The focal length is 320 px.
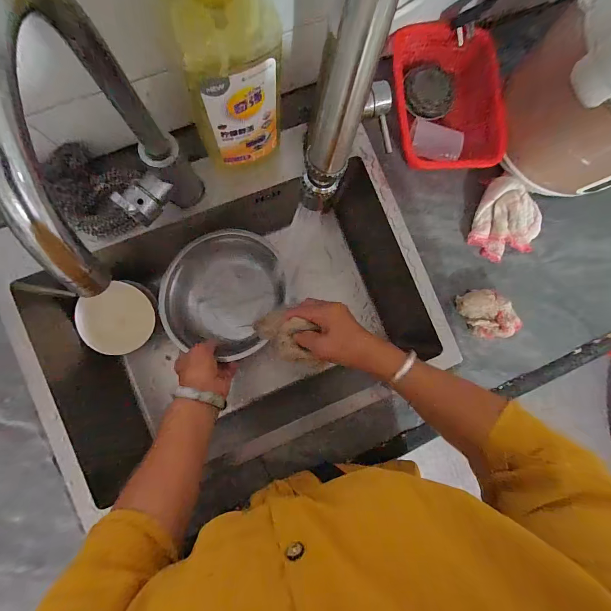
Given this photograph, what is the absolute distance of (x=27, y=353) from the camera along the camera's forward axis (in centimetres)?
42.8

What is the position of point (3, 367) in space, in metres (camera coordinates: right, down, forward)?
(-0.408, 0.084, 0.427)

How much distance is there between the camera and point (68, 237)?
16.4cm

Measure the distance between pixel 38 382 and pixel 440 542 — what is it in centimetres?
50.1

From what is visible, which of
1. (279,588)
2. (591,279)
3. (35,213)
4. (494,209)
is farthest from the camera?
(591,279)

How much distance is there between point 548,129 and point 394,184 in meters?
0.248

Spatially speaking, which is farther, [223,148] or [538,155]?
[538,155]

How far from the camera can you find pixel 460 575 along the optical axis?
193mm

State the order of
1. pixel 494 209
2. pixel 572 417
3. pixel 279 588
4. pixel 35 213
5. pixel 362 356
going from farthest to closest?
pixel 572 417 → pixel 494 209 → pixel 362 356 → pixel 279 588 → pixel 35 213

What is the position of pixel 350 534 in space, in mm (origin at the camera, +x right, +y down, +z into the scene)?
(33, 170, 235)

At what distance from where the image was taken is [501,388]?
1.617 ft

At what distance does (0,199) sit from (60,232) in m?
0.026

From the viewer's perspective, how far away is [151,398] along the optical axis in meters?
0.632

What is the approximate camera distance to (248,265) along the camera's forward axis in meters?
0.548

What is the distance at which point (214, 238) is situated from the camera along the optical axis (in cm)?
52.8

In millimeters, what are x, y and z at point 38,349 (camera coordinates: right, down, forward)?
(-375, 62, 443)

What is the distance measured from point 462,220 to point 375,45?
1.415 feet

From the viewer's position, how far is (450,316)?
0.494 meters

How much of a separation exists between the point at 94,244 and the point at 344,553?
1.527 feet

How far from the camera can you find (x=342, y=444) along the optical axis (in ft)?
1.501

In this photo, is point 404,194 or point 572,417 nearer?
point 404,194

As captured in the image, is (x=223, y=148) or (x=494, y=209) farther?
(x=494, y=209)

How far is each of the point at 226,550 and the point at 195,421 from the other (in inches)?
6.08
